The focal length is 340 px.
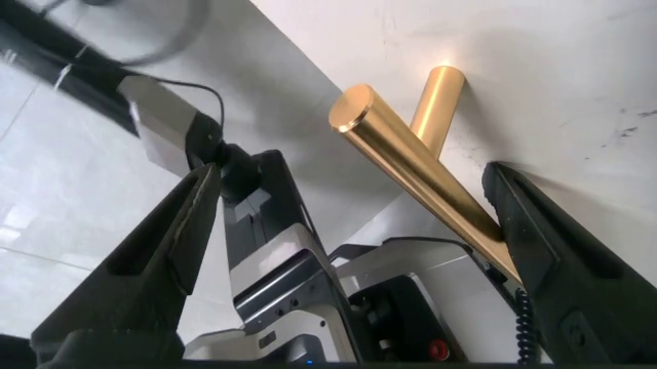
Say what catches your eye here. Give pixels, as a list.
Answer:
- handle (412, 175)

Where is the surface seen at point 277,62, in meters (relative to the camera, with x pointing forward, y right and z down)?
(0.647, -0.099, -0.235)

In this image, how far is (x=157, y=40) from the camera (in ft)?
1.905

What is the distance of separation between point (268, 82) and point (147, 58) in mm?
217

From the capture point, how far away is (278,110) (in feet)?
2.332

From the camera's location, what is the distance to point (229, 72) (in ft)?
2.106

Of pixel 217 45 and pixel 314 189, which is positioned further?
pixel 314 189

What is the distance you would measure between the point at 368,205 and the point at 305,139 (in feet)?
0.972

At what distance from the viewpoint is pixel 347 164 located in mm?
841

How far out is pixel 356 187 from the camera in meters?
0.901

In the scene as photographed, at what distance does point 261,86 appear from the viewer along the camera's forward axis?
0.671 metres

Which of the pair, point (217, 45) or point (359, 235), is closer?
point (217, 45)

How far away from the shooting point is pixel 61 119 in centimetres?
60.2

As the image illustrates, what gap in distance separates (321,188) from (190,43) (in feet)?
1.472

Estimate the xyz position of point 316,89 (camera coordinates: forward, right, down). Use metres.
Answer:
(0.694, -0.025, -0.194)

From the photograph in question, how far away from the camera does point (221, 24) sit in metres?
0.583

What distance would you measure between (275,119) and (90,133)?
352 millimetres
